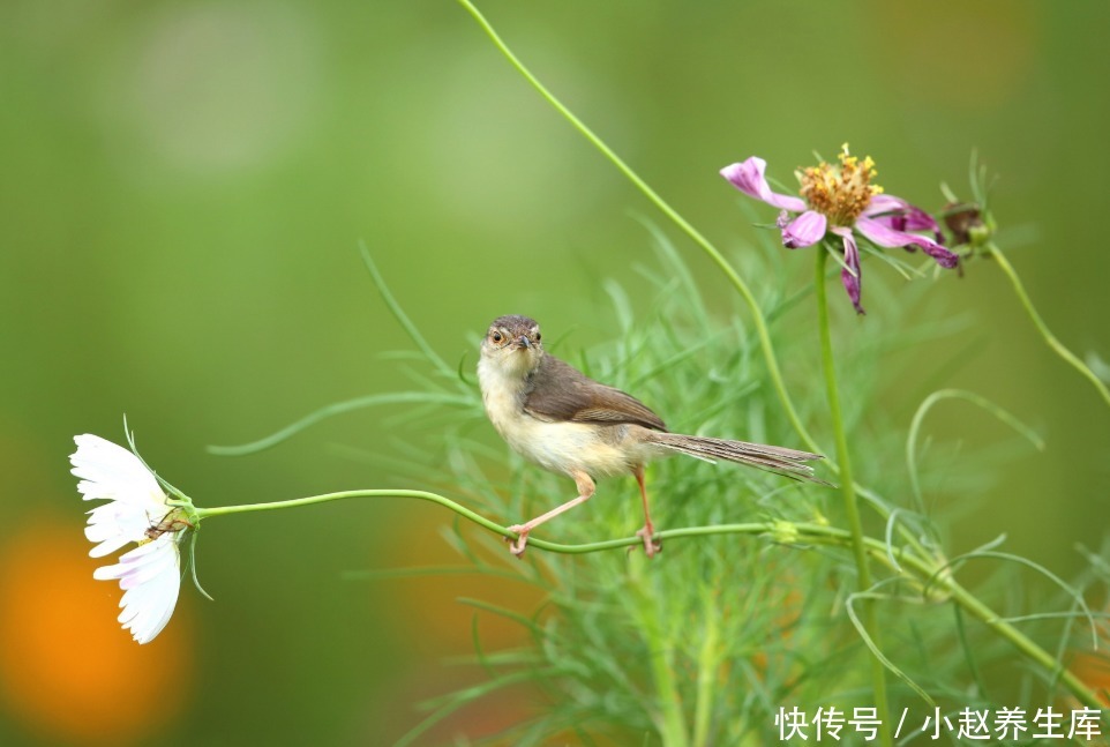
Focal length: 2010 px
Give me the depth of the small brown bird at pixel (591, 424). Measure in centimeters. 62.9
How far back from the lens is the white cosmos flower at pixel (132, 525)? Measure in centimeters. 54.7
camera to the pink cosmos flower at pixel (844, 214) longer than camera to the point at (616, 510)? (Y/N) N
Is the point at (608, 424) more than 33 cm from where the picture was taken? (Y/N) Y
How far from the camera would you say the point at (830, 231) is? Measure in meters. 0.622
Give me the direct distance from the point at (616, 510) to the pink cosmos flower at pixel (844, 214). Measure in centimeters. 22.3
